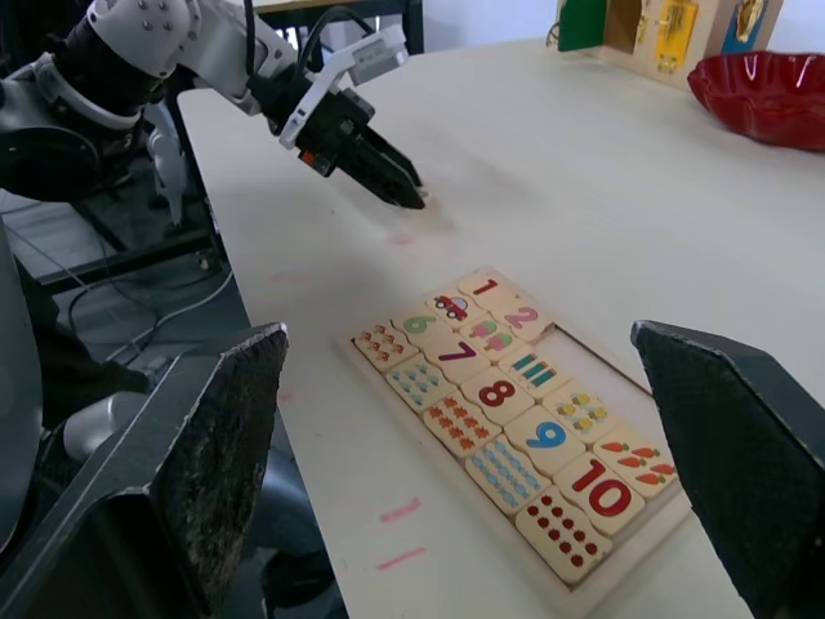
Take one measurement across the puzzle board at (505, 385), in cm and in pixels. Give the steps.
Physical size ≈ 19.9 cm
Edges: (430, 293), (644, 555)
Apparent size = √((644 - 430)² + (555 - 293)²) = 338 px
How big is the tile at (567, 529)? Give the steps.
Physical size ≈ 2.8 cm
Edges: (540, 555), (583, 514)
Apparent size = √((583 - 540)² + (555 - 514)²) = 59 px
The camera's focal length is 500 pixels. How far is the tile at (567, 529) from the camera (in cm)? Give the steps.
Distance = focal length · physical size / apparent size = 500 · 2.8 / 59 = 23.7 cm
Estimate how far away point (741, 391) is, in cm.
6.9
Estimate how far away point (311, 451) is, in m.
0.267
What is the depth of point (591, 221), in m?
0.418
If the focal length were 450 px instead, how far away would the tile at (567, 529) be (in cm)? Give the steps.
Distance = focal length · physical size / apparent size = 450 · 2.8 / 59 = 21.4 cm
